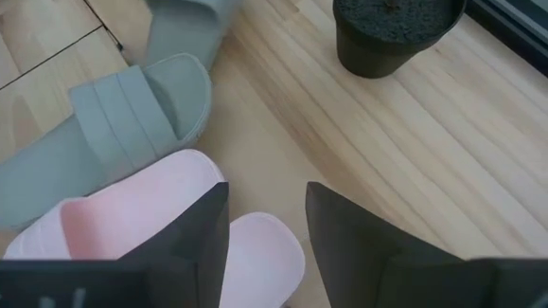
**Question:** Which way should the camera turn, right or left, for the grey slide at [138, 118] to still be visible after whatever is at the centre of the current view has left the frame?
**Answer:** left

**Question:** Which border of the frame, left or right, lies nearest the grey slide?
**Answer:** left

